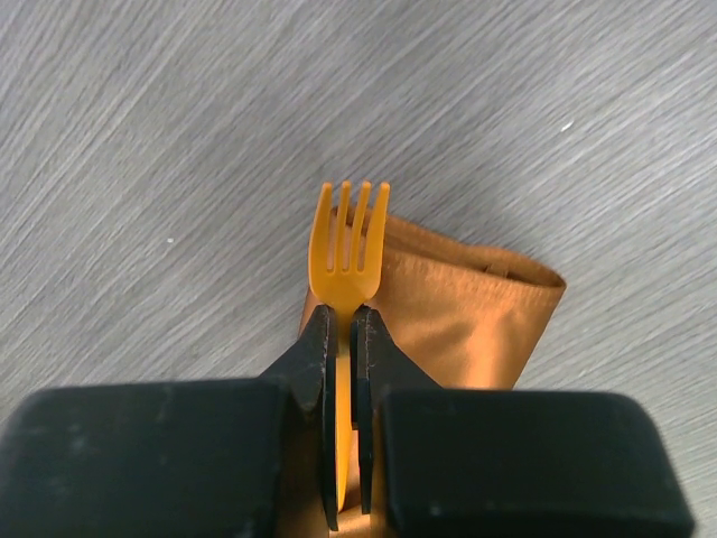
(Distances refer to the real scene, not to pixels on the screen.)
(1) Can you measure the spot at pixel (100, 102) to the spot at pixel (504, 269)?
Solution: 18.9 cm
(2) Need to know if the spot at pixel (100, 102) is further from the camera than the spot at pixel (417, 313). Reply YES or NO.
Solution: YES
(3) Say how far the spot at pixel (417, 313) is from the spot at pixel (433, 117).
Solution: 7.4 cm
